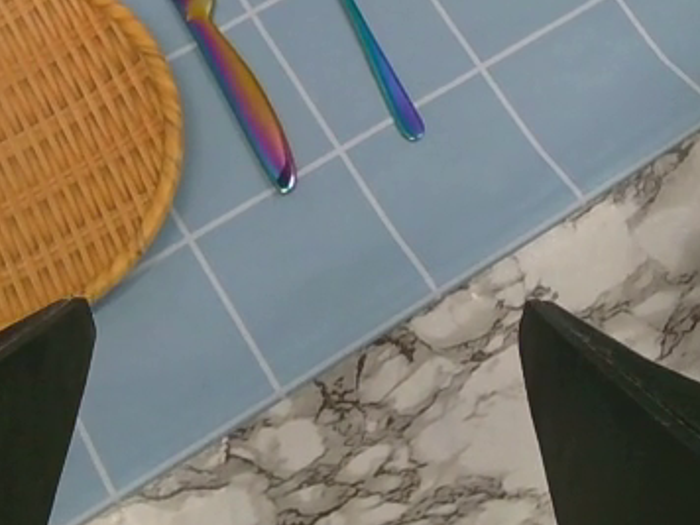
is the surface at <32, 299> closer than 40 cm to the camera Yes.
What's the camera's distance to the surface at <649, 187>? 37.2 cm.
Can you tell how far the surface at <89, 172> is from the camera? 34.3 cm.
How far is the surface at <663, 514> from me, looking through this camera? 8.9 cm.
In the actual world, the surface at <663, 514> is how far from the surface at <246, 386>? 26.7 cm.
